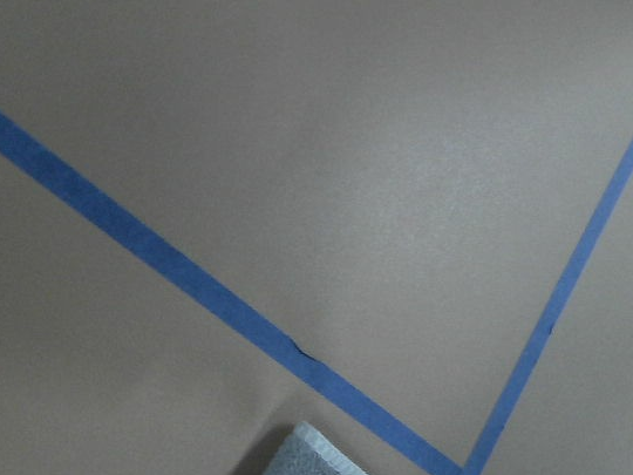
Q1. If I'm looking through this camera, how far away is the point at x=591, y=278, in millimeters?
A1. It's about 274 millimeters away.

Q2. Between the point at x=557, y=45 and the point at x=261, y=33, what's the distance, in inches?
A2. Best guess: 6.2 inches.

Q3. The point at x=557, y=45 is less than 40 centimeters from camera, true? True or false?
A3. True

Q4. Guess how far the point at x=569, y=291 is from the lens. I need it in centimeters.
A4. Close to 26.7 centimeters.

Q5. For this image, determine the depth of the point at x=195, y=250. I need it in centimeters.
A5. It's about 19.9 centimeters away.

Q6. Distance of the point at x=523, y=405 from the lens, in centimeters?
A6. 25.1 centimeters.

